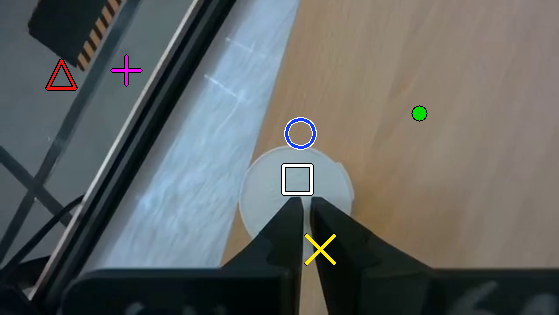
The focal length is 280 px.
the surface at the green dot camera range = 0.16 m
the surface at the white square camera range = 0.11 m
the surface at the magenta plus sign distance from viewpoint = 1.40 m
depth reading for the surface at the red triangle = 1.52 m
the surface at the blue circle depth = 0.18 m
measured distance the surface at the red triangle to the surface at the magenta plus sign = 0.44 m
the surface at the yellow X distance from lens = 0.09 m
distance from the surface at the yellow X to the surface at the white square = 0.03 m
